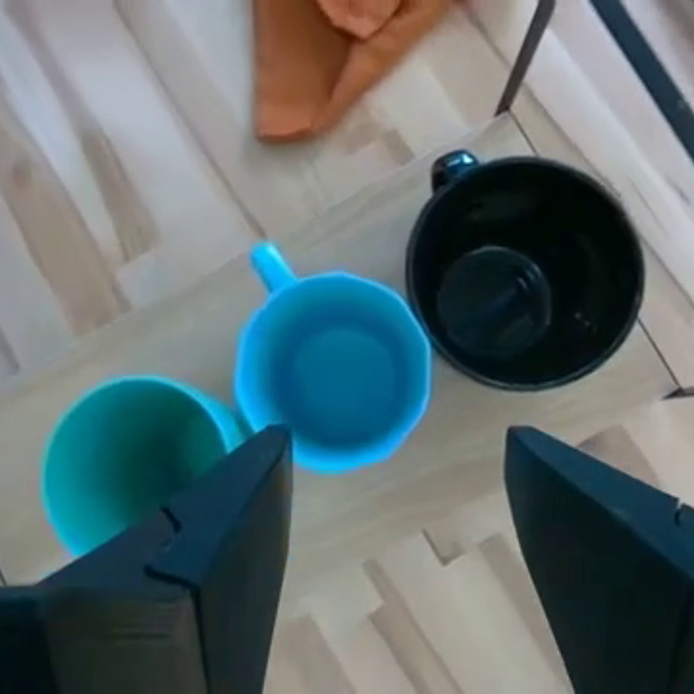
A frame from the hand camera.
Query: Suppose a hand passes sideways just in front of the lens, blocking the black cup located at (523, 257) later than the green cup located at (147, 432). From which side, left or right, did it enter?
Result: left
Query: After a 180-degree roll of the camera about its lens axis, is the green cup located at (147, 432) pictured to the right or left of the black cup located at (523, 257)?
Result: right
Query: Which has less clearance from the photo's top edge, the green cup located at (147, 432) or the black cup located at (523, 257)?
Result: the black cup
